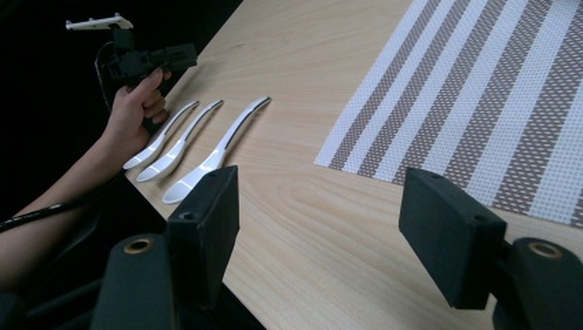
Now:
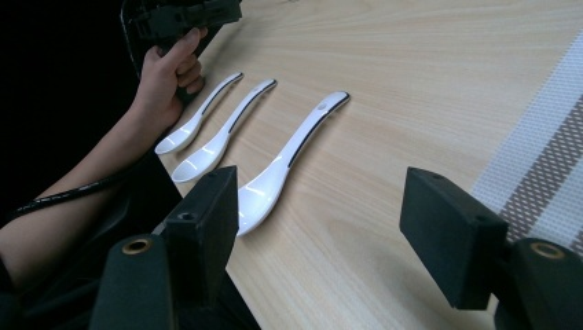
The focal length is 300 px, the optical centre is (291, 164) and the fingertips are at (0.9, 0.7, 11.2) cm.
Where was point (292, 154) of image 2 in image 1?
[226, 143]
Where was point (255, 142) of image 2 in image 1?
[205, 144]
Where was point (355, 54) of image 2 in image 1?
[276, 72]
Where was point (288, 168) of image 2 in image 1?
[224, 152]
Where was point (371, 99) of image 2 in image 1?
[284, 97]
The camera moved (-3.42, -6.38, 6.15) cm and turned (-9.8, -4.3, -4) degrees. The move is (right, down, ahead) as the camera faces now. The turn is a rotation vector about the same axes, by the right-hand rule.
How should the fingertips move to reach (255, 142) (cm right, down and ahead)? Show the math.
Match in image 1: (205, 144)
Lens distortion: small
Without the rotation = (205, 144) rotated by (9.8, 4.3, 4) degrees = (230, 87)
Parallax in y = 87 - 142 = -55 px
Pixels from centre = 87 - 164 = -77 px
Depth = (focal length * move down - pixels from centre * move ahead) / parallax = (300 * (-6.38) - (-77) * 6.15) / (-55) = (-1914 - (-473.55)) / (-55) = -1440.45 / (-55) = 26.2 cm
Right of the camera = (x - centre x) * depth / focal length = (255 - 291) * 26.2 / 300 = -3.1 cm
Down from the camera = (y - centre y) * depth / focal length = (142 - 164) * 26.2 / 300 = -1.9 cm
From the fingertips = (right, down, depth) - fingertips = (-3.1, -1.9, 26.2) - (0.9, 0.7, 11.2) = (-4.0, -2.6, 15.0) cm
Between the fingers? no
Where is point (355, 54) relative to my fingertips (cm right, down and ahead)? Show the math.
Match in image 1: (276, 72)
Lens distortion: small
Without the rotation = (276, 72) rotated by (9.8, 4.3, 4) degrees = (307, 12)
Parallax in x = 307 - 355 = -48 px
Pixels from centre = 307 - 291 = 16 px
Depth = (focal length * move right - pixels from centre * move ahead) / parallax = (300 * (-3.42) - 16 * 6.15) / (-48) = (-1026 - 98.4) / (-48) = -1124.4 / (-48) = 23.4 cm
Right of the camera = (x - centre x) * depth / focal length = (355 - 291) * 23.4 / 300 = 5.0 cm
Down from the camera = (y - centre y) * depth / focal length = (54 - 164) * 23.4 / 300 = -8.6 cm
From the fingertips = (right, down, depth) - fingertips = (5.0, -8.6, 23.4) - (0.9, 0.7, 11.2) = (4.1, -9.3, 12.2) cm
Between the fingers? no
